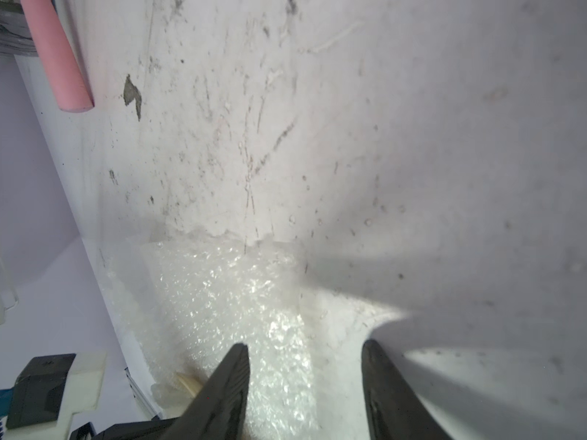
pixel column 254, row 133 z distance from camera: 0.11 m
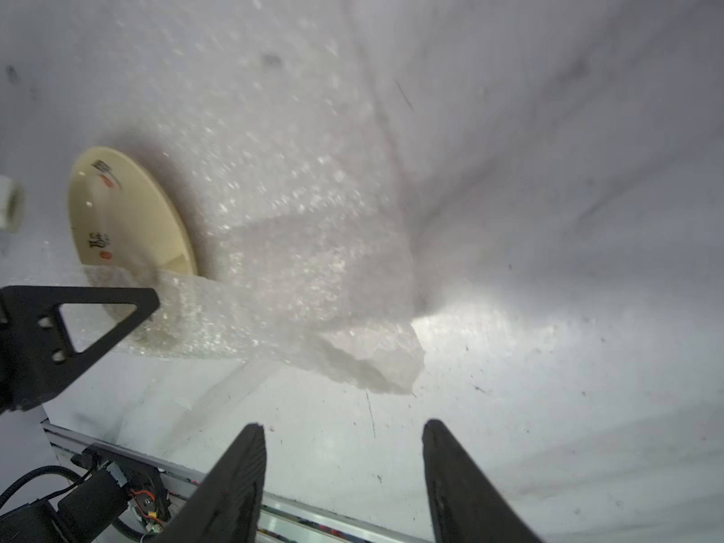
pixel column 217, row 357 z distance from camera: 0.24 m
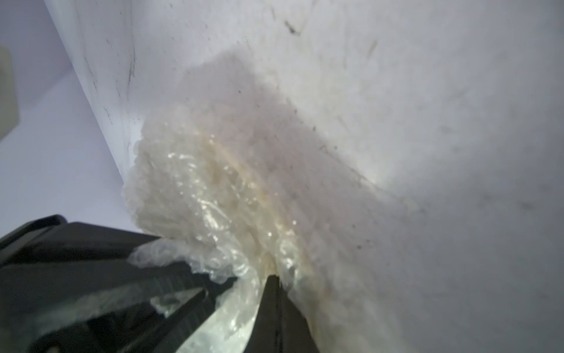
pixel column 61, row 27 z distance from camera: 0.32 m
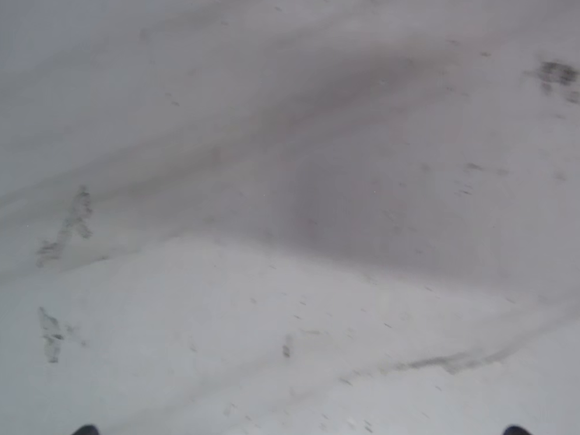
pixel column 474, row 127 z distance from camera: 0.18 m
